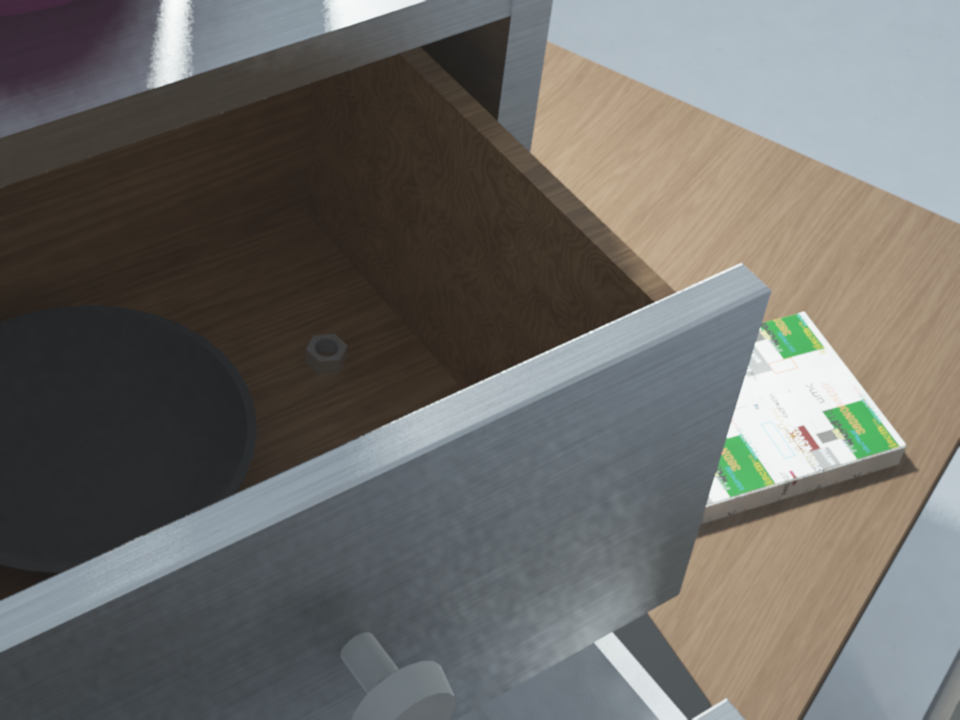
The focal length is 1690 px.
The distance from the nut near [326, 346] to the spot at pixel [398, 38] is 0.143 m.
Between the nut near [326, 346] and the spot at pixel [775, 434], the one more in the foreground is the nut near [326, 346].
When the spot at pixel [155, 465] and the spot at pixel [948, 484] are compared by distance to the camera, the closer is the spot at pixel [155, 465].
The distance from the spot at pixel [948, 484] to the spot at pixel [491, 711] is 1.695 m.
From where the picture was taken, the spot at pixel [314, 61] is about 0.480 m away.
